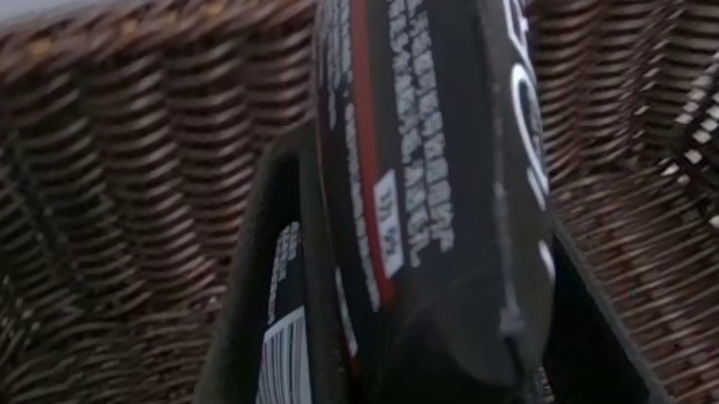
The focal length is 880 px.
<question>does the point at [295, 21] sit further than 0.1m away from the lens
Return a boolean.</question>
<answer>true</answer>
